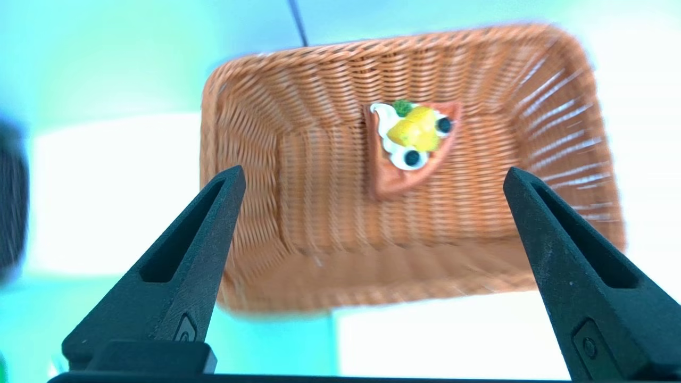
(1) which is deeper the spot at (346, 283) or the spot at (149, 111)
A) the spot at (149, 111) B) the spot at (346, 283)
Solution: A) the spot at (149, 111)
(2) ok so the spot at (358, 306) and the spot at (649, 350), which one is further away from the camera in this shot
A) the spot at (649, 350) B) the spot at (358, 306)
Solution: B) the spot at (358, 306)
(3) What's the camera-distance offset of the spot at (505, 109) beyond the spot at (399, 60)?
A) 194 mm B) 51 mm C) 99 mm D) 26 mm
Solution: B) 51 mm
